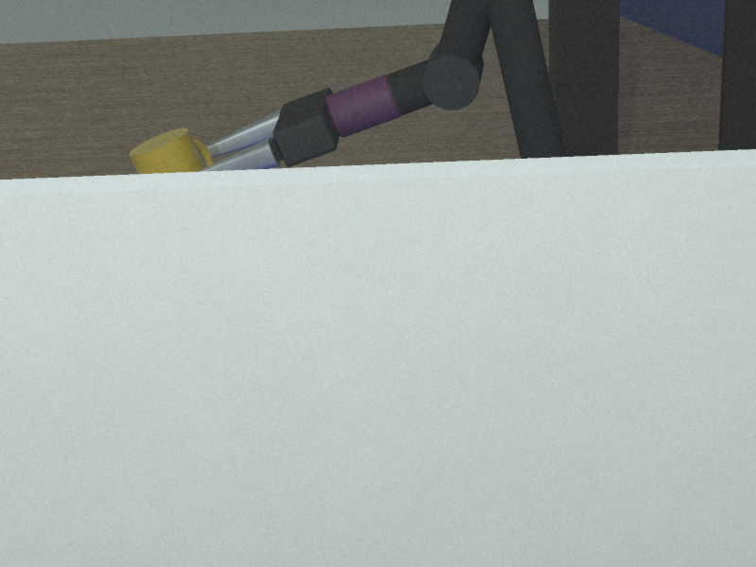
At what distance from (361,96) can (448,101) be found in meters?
0.098

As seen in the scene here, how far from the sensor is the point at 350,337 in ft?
2.288

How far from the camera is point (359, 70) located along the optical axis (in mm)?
5258

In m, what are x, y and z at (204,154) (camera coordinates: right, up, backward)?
(-0.205, 0.153, -1.708)

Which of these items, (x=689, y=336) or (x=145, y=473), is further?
(x=145, y=473)

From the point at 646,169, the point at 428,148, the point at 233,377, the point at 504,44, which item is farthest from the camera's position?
the point at 428,148

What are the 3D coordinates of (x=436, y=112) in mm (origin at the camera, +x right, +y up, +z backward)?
(193, 565, -4781)

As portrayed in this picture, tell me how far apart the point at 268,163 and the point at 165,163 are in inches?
4.78

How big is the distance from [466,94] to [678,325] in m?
0.935

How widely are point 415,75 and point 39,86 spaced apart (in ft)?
12.967

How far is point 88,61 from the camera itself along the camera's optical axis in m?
5.562

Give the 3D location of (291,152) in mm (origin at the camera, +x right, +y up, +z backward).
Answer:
(-96, 145, -1594)

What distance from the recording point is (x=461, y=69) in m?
1.582

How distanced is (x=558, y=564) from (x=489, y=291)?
16.3 centimetres

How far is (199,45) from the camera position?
567.4 cm

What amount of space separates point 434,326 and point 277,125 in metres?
0.948

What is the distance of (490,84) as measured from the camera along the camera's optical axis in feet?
16.467

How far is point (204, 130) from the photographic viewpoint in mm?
4754

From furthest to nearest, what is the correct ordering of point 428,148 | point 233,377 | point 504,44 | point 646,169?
point 428,148 → point 504,44 → point 233,377 → point 646,169

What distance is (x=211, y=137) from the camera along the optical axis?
4.691 metres

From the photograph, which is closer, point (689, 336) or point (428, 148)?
point (689, 336)

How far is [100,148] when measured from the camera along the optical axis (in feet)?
15.270
